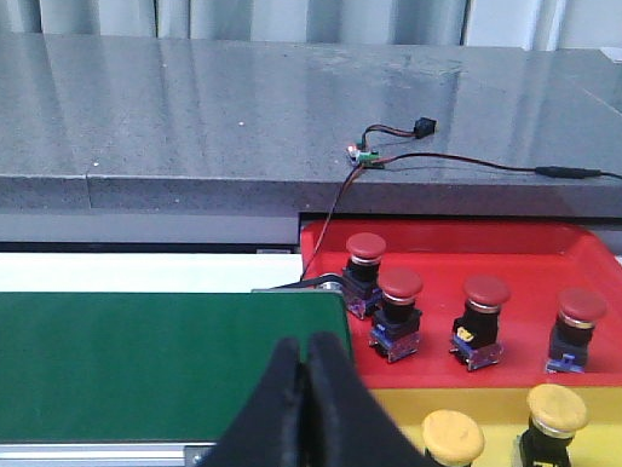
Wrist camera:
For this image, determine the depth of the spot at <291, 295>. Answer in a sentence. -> Measured from the camera, the spot at <291, 295> is 49.0 cm away.
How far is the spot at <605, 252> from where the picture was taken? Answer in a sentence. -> The estimated depth of the spot at <605, 252> from the camera is 63.9 cm.
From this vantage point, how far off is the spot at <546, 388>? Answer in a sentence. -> The depth of the spot at <546, 388> is 40.2 cm.
